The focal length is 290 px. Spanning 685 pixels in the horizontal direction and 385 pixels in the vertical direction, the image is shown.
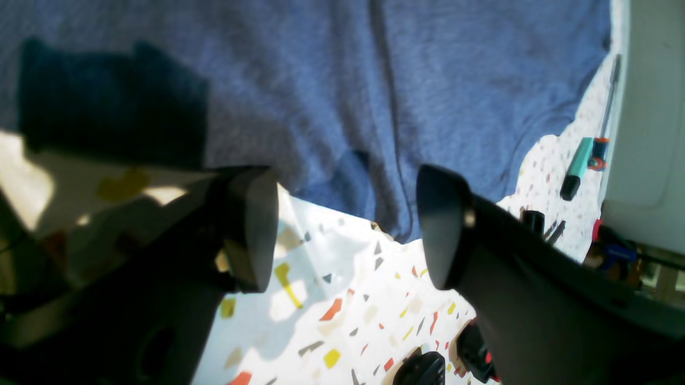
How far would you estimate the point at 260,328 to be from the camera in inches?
5.14

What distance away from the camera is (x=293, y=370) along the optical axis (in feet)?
0.499

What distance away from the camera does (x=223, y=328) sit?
11.8 cm

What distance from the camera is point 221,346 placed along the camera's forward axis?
0.120 m

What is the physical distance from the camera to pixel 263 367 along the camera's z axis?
0.138 meters
